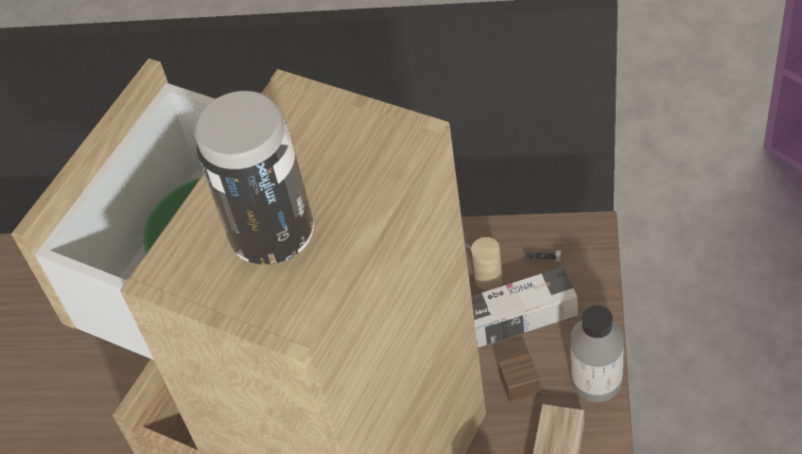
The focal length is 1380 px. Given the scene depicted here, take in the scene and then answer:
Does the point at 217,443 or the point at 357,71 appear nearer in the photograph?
the point at 217,443

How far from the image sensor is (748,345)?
7.830 ft

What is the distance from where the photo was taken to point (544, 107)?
172.2 centimetres

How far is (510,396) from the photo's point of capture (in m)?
1.425

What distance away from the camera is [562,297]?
1.464m

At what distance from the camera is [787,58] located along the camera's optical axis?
243.0 centimetres

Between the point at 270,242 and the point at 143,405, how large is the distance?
16.40 inches

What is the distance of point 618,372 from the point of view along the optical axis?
139.5cm

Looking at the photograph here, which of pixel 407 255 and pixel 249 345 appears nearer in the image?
pixel 249 345

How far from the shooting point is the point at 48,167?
1.857m

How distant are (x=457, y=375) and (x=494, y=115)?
1.726 ft

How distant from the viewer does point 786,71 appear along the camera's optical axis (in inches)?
96.21

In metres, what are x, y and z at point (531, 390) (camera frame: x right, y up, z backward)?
(0.135, -0.168, -1.426)

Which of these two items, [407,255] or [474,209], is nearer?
[407,255]

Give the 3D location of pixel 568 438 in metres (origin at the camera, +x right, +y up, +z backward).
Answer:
(0.167, -0.210, -1.375)

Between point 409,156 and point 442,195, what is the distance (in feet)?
0.189

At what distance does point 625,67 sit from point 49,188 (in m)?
1.872
